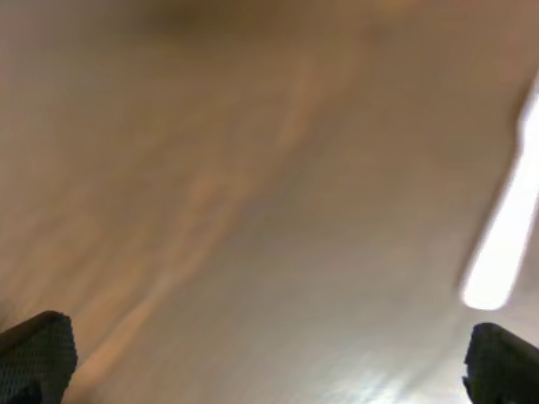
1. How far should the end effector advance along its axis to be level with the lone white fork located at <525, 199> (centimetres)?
Close to 17.9 cm.
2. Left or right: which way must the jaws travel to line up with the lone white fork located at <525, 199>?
Confirmed: right.
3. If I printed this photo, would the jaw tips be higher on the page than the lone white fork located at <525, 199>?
No.
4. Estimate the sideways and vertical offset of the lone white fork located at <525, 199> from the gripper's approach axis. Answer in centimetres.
The gripper should go 16.1 cm to the right and 4.9 cm down.
